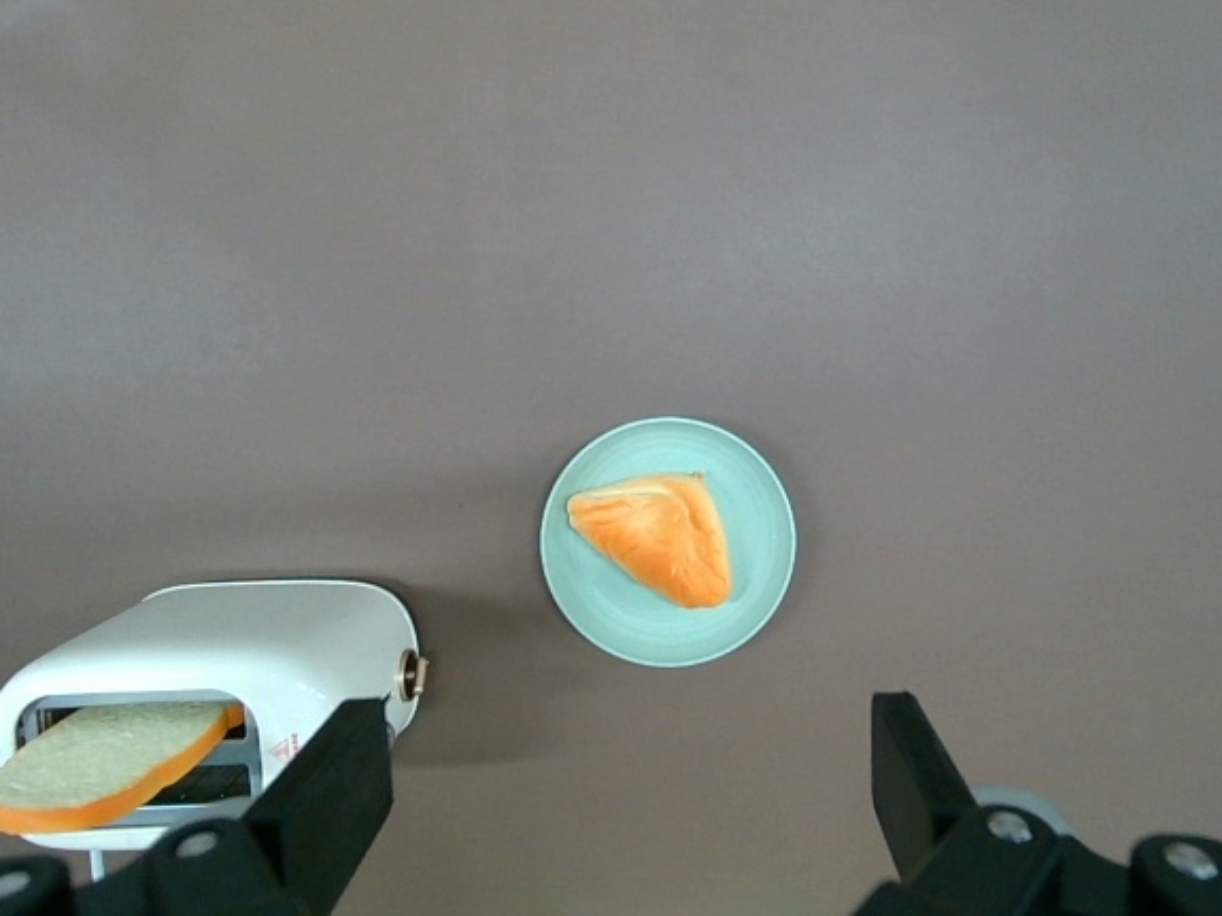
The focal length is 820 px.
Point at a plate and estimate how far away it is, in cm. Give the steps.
Location: (749, 585)
Edges: (540, 543), (795, 543)
Size in pixels = 795 - 540 = 255 px
Real size ≈ 20.2 cm
Distance = focal length · real size / size in pixels = 820 · 20.2 / 255 = 65.0 cm
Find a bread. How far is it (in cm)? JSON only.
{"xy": [107, 768], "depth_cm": 46.7}
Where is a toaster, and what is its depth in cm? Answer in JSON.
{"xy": [213, 638], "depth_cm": 54.2}
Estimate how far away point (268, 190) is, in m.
0.638
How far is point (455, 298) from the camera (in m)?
0.648
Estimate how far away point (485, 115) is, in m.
0.637
